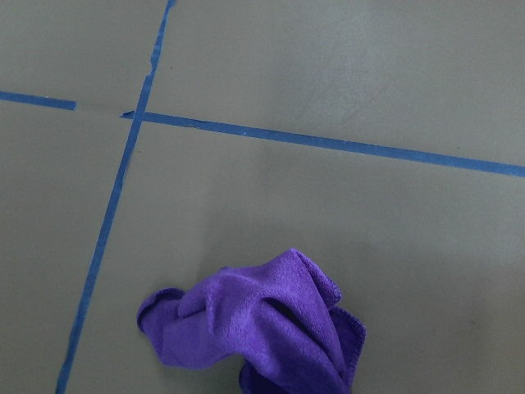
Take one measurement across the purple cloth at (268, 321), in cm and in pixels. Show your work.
Real size ≈ 19.2 cm
Opposite edges: (137, 321), (358, 321)
Apparent size = 358 − 137 = 221 px
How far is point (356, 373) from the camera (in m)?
0.316
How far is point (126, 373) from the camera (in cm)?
33.5
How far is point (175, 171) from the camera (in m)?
0.374
